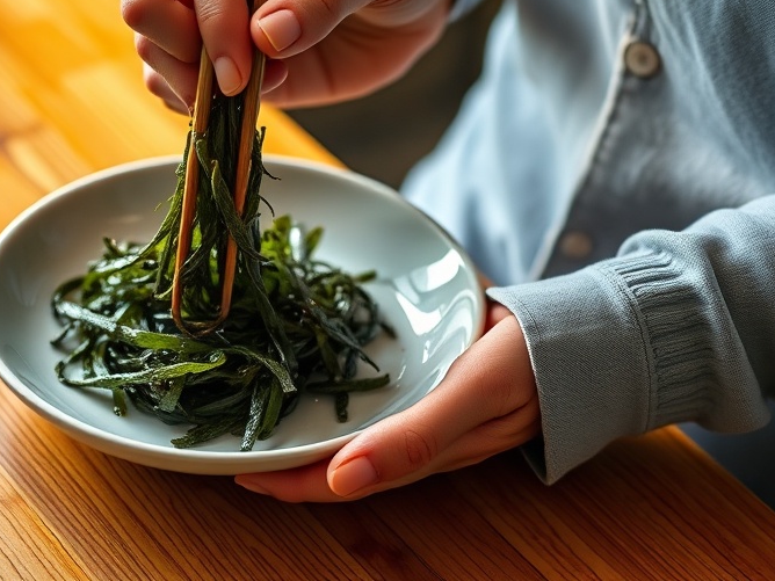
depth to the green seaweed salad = 61.8cm.
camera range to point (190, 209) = 57.4cm.
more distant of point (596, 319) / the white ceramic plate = The white ceramic plate.
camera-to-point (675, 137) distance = 69.4cm.
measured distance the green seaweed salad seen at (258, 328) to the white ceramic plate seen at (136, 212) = 9.3cm.
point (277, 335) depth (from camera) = 60.5cm.
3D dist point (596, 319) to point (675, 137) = 15.5cm.
